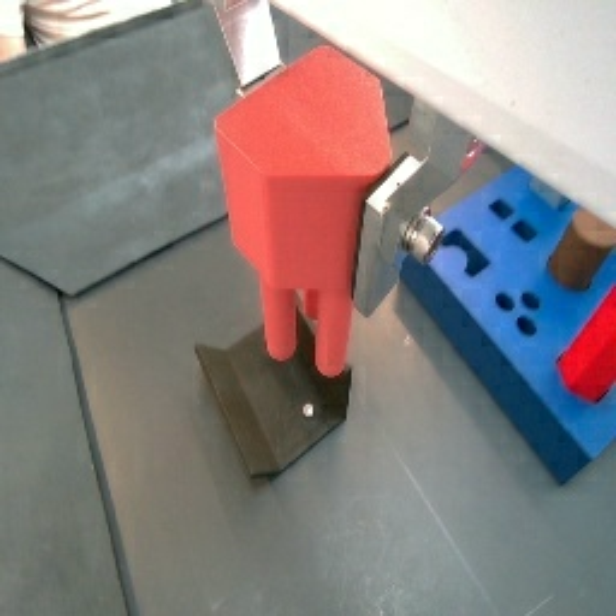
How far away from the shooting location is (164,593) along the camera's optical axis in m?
0.309

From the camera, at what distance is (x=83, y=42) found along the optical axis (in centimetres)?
44.4

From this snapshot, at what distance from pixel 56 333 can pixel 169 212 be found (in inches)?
6.71

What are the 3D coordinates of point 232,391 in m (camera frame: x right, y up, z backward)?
(-0.068, -0.062, -0.372)

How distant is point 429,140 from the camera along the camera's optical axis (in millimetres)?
92

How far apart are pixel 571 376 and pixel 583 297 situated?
9.1 centimetres

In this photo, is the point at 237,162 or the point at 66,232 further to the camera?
the point at 66,232

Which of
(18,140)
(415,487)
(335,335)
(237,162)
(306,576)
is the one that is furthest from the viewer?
(18,140)

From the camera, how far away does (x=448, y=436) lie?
1.199 feet

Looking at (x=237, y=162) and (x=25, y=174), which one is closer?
(x=237, y=162)

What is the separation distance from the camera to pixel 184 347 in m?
0.423

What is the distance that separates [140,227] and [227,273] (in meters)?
0.122

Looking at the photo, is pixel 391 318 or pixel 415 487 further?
pixel 391 318

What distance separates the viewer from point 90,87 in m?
0.454

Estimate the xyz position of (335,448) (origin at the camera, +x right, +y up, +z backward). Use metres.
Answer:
(0.033, -0.102, -0.363)

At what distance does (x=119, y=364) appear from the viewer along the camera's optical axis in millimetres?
415

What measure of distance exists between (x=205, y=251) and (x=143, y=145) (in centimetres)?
12.8

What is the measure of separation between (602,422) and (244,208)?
0.348 meters

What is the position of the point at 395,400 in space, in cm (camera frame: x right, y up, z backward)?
(9.7, -7.1, -38.5)

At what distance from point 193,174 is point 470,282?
0.357m

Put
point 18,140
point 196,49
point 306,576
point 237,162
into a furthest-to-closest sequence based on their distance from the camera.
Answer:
1. point 196,49
2. point 18,140
3. point 306,576
4. point 237,162

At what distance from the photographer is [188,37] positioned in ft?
1.591

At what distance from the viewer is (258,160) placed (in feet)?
0.364
